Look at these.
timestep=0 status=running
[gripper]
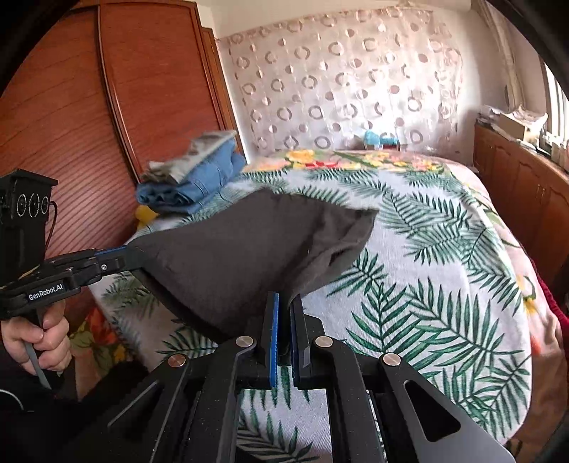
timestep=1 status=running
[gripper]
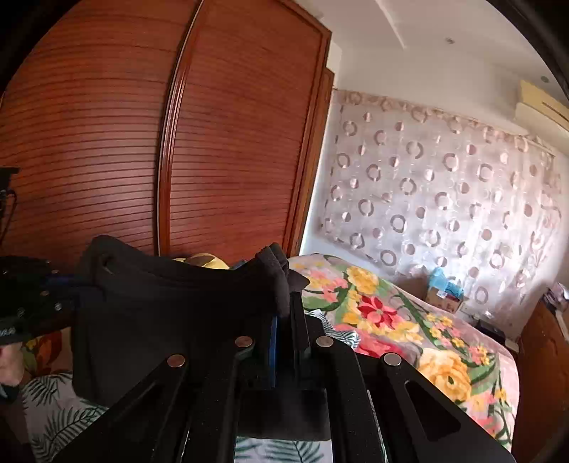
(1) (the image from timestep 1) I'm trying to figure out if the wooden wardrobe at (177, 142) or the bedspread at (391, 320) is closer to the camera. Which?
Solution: The closer one is the wooden wardrobe.
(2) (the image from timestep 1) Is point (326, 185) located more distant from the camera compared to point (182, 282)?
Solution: Yes.
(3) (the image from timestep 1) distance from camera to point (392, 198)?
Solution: About 169.4 cm from the camera.
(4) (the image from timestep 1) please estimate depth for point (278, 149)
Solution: The camera is 100.2 cm from point (278, 149).
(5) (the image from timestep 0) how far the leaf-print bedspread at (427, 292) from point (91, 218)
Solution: They're about 95.7 cm apart.
